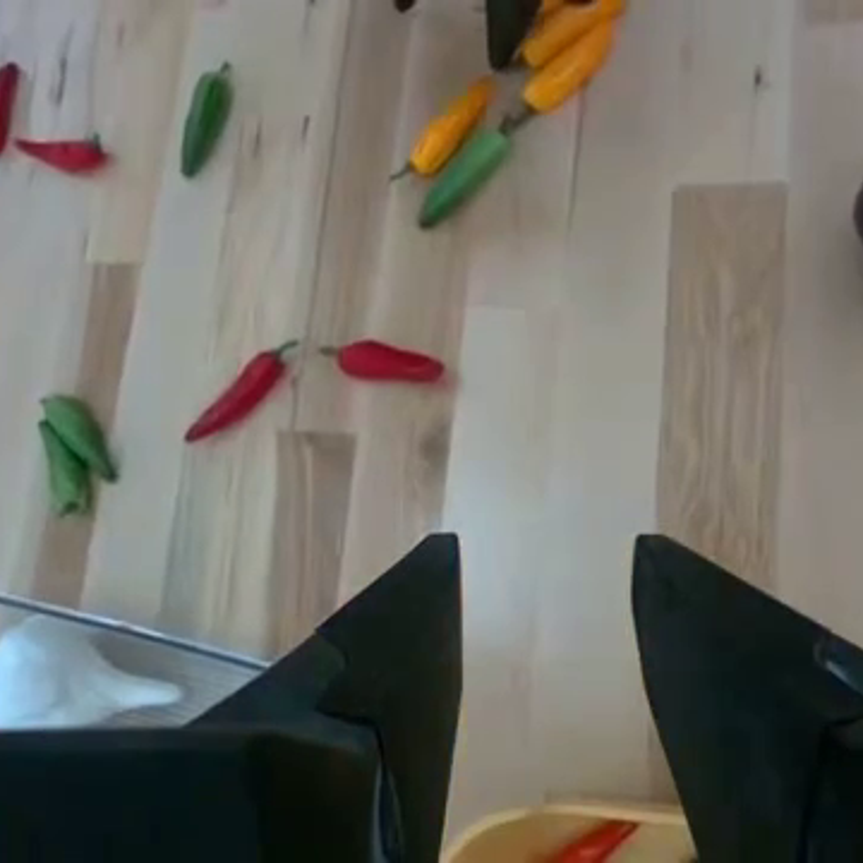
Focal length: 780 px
Does the green chilli at (475, 164) lie left or right of the jaws? Reply in plain English.

Aligning the TCP with the green chilli at (475, 164) requires a shift to the left.

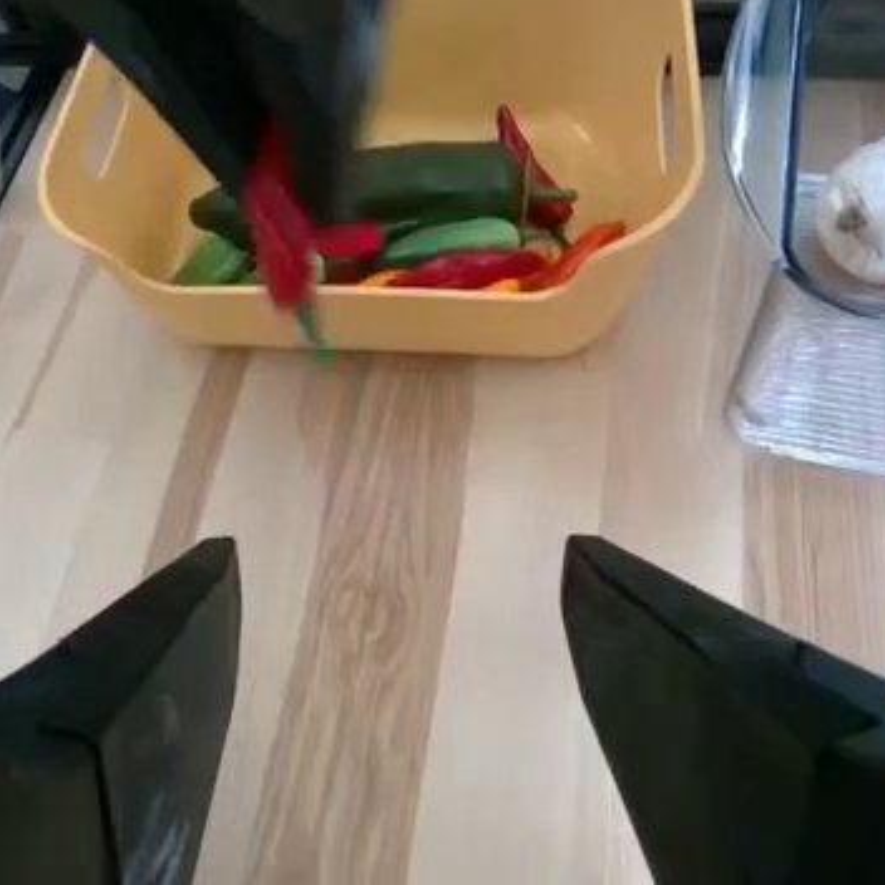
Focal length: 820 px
Does the yellow basket at (571, 51) lie left or right of the jaws? Reply in plain English.

Aligning the TCP with the yellow basket at (571, 51) requires a shift to the right.

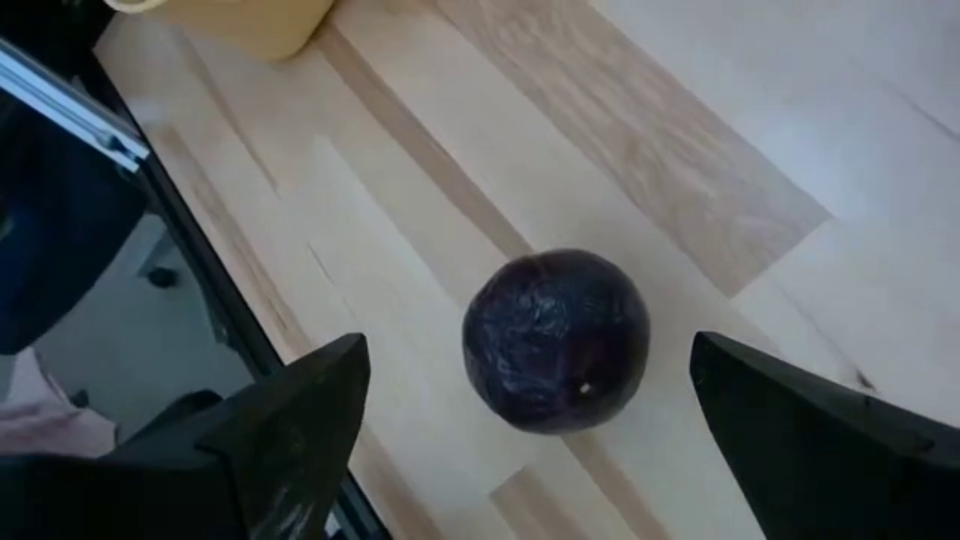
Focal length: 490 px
Does the dark purple round at (555, 321) lie left or right of the jaws? Reply in plain English.

Aligning the TCP with the dark purple round at (555, 321) requires a shift to the right.

